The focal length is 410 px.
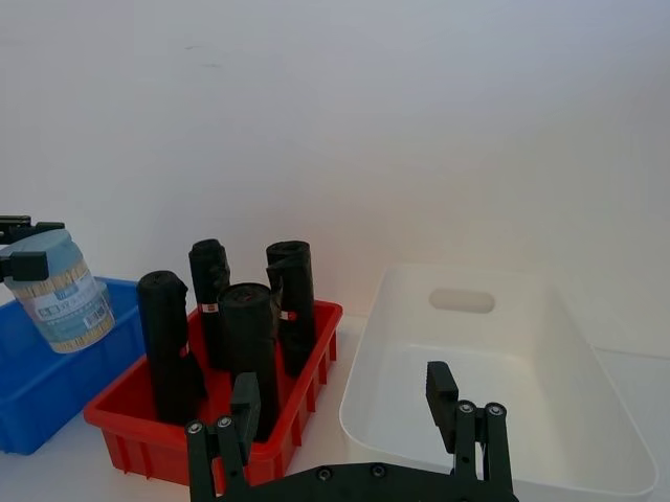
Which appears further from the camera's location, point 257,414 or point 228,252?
point 228,252

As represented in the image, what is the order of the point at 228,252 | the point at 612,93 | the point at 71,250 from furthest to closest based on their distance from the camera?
the point at 228,252
the point at 612,93
the point at 71,250

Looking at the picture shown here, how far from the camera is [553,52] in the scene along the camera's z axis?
432mm

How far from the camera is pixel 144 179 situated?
2.101 feet

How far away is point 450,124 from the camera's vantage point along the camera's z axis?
1.598ft

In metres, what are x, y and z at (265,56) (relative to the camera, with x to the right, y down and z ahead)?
(-0.087, -0.248, 0.522)

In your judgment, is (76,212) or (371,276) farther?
(76,212)

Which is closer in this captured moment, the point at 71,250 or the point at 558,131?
the point at 71,250

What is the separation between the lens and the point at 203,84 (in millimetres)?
558

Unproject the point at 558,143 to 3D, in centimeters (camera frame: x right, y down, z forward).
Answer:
(25.3, -12.1, 46.1)

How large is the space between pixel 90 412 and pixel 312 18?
1.560ft

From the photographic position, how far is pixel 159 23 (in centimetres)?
54.5

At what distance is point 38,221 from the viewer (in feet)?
2.424

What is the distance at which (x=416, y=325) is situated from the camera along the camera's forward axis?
53.0 centimetres

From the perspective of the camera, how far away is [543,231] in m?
0.499

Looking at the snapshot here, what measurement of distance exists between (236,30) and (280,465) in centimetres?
50.0

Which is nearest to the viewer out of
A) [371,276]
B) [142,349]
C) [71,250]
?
[71,250]

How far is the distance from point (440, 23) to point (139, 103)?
425 millimetres

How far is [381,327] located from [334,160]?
0.739 feet

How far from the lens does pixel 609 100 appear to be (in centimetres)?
43.2

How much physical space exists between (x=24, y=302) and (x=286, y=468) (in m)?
0.246

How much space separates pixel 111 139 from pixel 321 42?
1.192 feet

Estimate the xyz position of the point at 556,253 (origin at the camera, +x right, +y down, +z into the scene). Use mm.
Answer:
(274, 3, 505)
